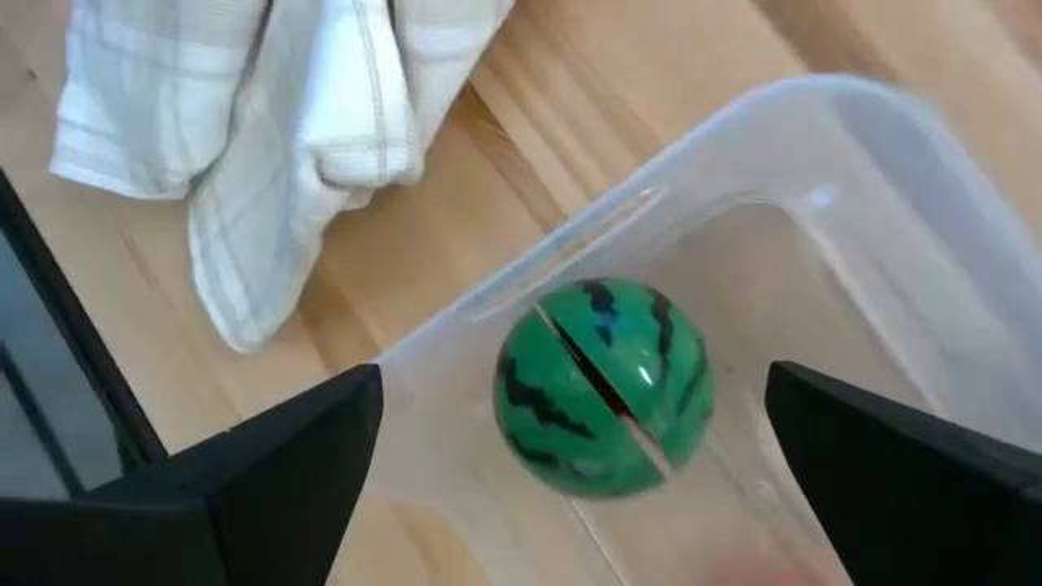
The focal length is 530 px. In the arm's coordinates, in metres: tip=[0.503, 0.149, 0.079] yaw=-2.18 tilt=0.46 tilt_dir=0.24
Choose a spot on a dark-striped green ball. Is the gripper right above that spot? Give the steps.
Dark-striped green ball: at (606, 388)
Going straight down, the gripper lands at: (601, 370)
Offset right in the image ≈ 0.001 m
Offset up in the image ≈ -0.004 m
Image right, in the arm's axes = (cos(yaw), sin(yaw)) = (cos(-2.18), sin(-2.18)) = (-0.572, -0.820)
Image up, in the arm's axes = (-sin(yaw), cos(yaw)) = (0.820, -0.572)
Move = offset right * image right + offset up * image up = 0.001 * (-0.572, -0.820) + (-0.004) * (0.820, -0.572) = (-0.004, 0.001) m
Goal = tip + move = (0.503, 0.149) + (-0.004, 0.001) = (0.499, 0.150) m
Distance to move = sqrt((-0.004)^2 + 0.001^2) = 0.004 m
Lined up (within 0.02 m)? 0.004 < 0.02, so yes
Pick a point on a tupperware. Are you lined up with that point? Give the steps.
Tupperware: at (847, 148)
Going straight down, the gripper lands at: (601, 370)
Offset right in the image ≈ 0.061 m
Offset up in the image ≈ 0.062 m
Image right, in the arm's axes = (cos(yaw), sin(yaw)) = (cos(-2.18), sin(-2.18)) = (-0.572, -0.820)
Image up, in the arm's axes = (-sin(yaw), cos(yaw)) = (0.820, -0.572)
Move = offset right * image right + offset up * image up = 0.061 * (-0.572, -0.820) + 0.062 * (0.820, -0.572) = (0.016, -0.085) m
Goal = tip + move = (0.503, 0.149) + (0.016, -0.085) = (0.519, 0.064) m
Distance to move = sqrt(0.016^2 + (-0.085)^2) = 0.086 m
Lined up (within 0.02 m)? 0.086 >= 0.02, so no
